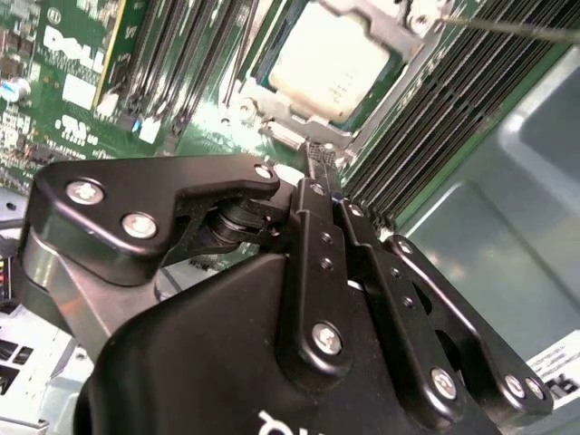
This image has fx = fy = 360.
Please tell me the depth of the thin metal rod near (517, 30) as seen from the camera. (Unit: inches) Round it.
4 in
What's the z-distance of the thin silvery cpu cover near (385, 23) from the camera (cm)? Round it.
15 cm
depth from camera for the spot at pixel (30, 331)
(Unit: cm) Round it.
21 cm
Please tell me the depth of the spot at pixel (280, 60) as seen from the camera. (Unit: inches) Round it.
6 in
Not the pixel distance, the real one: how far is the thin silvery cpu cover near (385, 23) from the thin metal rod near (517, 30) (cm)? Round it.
5 cm
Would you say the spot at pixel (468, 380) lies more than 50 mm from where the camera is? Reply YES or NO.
YES
